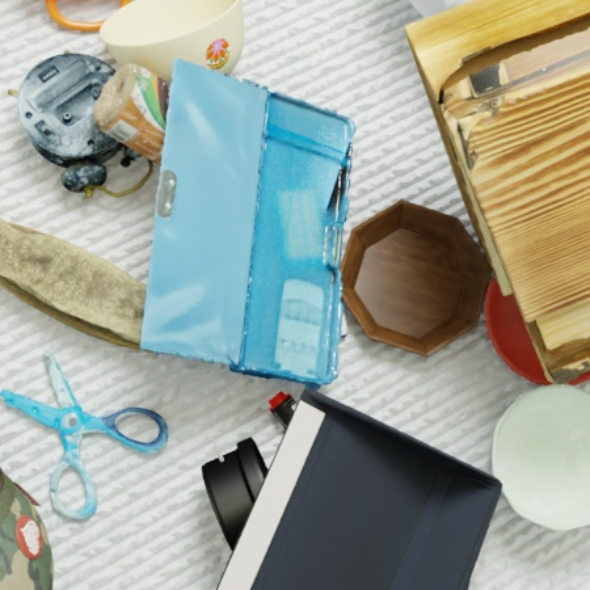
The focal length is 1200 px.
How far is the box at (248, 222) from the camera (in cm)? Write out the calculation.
Edges: (267, 88), (238, 372)
Real size ~ 22.2 cm
Apparent size = sqrt((267 - 238)**2 + (372 - 88)**2) = 285 px
Depth = focal length * real size / apparent size = 1200 * 22.2 / 285 = 93.5 cm
